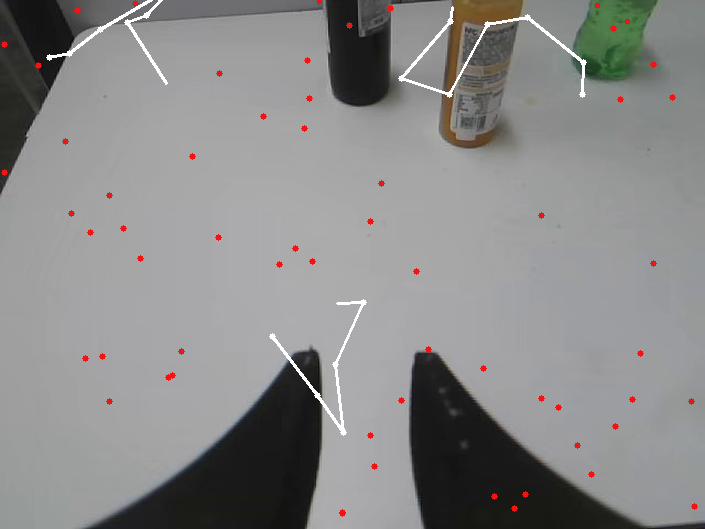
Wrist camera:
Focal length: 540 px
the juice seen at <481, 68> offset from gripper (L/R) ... 95 mm right
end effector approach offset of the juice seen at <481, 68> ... 340 mm
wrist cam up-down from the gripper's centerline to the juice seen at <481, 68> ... 50 mm up
